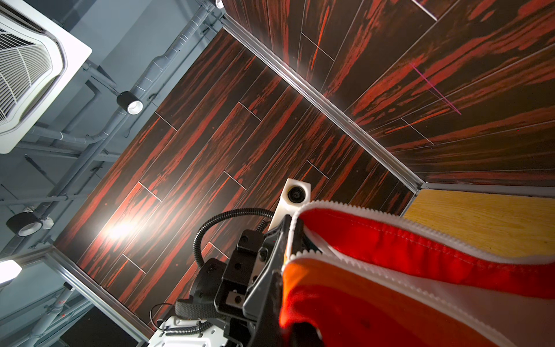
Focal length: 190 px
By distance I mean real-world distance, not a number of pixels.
The Euclidean distance from the spot at pixel (289,249) to the spot at pixel (350,80) measures 53.6 centimetres.
The front-to-back separation from the spot at pixel (289,249) back to the spot at pixel (365,78) is 36.7 centimetres.
The distance from the spot at pixel (330,206) to the spot at pixel (334,105) is 66.4 centimetres.
The spot at pixel (161,169) appears at a camera distance of 73.5 centimetres.
Seen from the camera, the spot at pixel (330,206) lies at a depth of 13.9 centimetres.
From the camera's viewpoint, the farther of the spot at pixel (350,80) and the spot at pixel (334,105) is the spot at pixel (334,105).
The straight-line distance between the spot at pixel (161,169) and the spot at pixel (365,78) is 74.3 centimetres.
